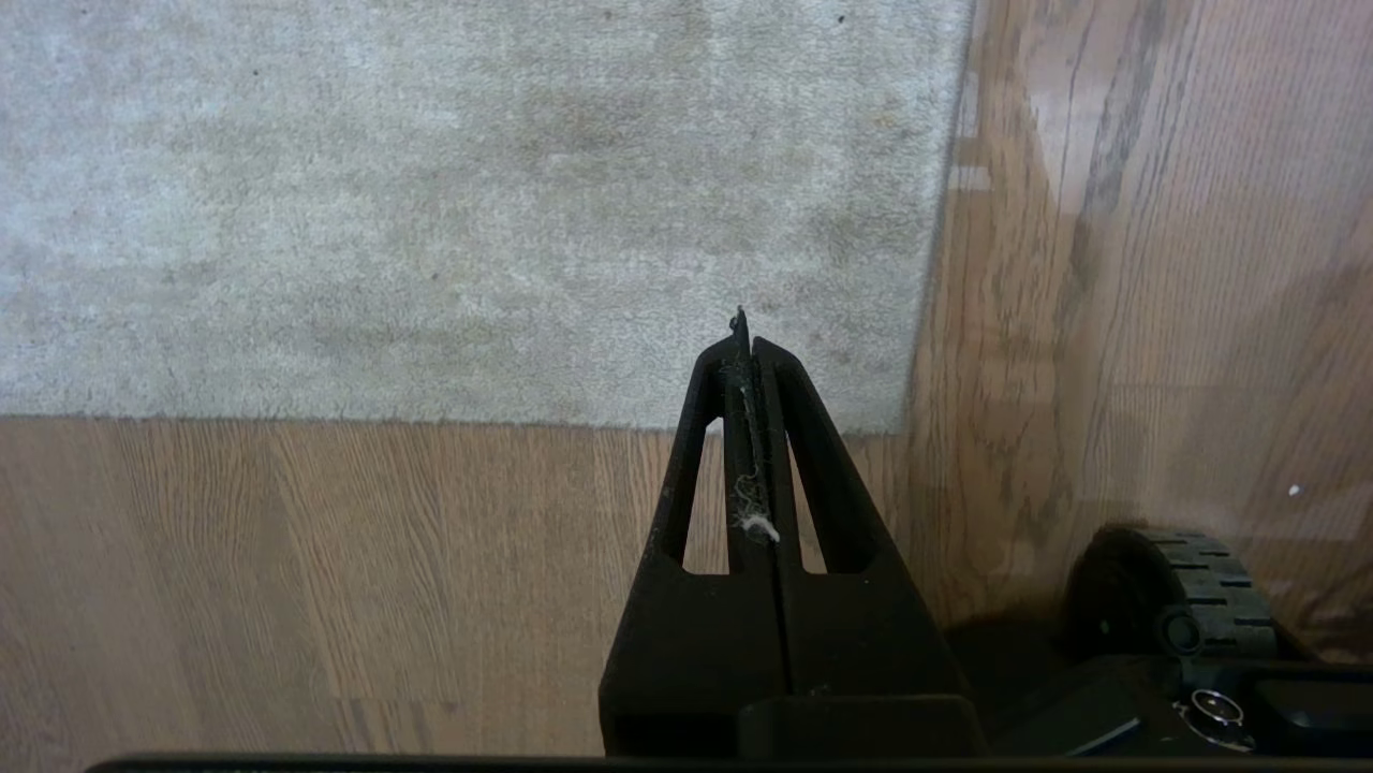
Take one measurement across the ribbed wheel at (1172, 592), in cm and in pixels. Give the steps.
Physical size: about 12.6 cm
Endpoints: (1069, 590), (1259, 594)
Size in the image = sqrt((1259 - 1069)^2 + (594 - 590)^2) = 190 px
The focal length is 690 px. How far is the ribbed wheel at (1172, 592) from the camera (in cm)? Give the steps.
Depth = focal length * physical size / size in the image = 690 * 12.6 / 190 = 45.8 cm
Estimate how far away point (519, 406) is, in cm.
50.4
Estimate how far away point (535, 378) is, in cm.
49.5
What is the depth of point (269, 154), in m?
0.444
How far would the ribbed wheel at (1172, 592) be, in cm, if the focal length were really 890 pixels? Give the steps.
Depth = focal length * physical size / size in the image = 890 * 12.6 / 190 = 59.0 cm
